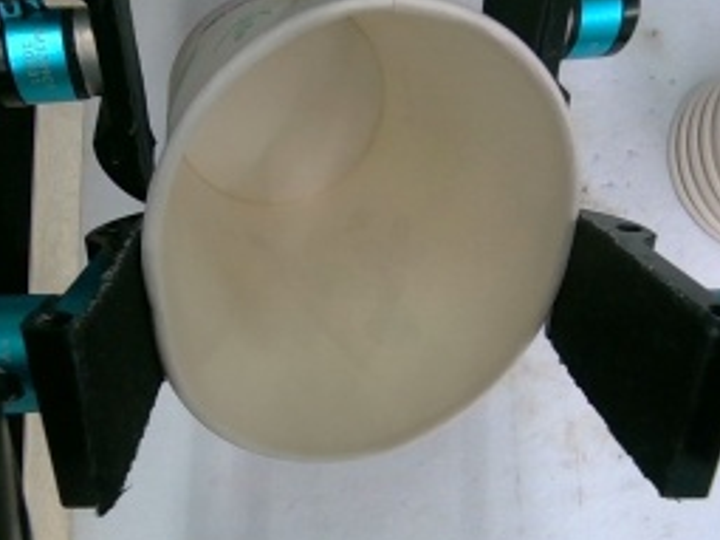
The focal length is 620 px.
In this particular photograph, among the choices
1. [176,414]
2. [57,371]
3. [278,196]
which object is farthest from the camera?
[176,414]

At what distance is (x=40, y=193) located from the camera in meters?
0.185

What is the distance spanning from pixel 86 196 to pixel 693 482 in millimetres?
175

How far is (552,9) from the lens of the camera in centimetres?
11.3

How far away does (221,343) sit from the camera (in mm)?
97

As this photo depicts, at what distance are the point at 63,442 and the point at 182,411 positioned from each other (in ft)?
0.402

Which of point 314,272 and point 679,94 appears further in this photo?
point 679,94

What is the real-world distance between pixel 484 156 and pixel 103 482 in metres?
0.073

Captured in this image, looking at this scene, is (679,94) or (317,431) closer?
(317,431)

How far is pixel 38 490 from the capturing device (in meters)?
0.171

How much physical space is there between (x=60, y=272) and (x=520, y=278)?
0.466ft

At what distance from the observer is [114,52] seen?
10.0 centimetres

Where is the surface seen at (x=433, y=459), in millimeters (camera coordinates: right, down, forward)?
(24, 62, 203)

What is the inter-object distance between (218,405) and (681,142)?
0.712 feet

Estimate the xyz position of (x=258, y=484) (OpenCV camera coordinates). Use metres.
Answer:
(-0.032, 0.067, 0.188)

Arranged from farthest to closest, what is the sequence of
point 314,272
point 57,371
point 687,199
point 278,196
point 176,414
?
point 687,199 → point 176,414 → point 278,196 → point 314,272 → point 57,371

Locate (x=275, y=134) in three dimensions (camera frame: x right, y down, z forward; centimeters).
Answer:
(-1.9, -3.0, 13.4)

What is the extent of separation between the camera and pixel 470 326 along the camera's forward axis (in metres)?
0.110

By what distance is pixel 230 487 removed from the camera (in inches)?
7.30

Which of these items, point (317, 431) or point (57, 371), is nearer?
point (57, 371)

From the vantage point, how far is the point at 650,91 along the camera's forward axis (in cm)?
24.7

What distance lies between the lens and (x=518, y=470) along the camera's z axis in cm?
21.0

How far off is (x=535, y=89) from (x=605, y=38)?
0.057m
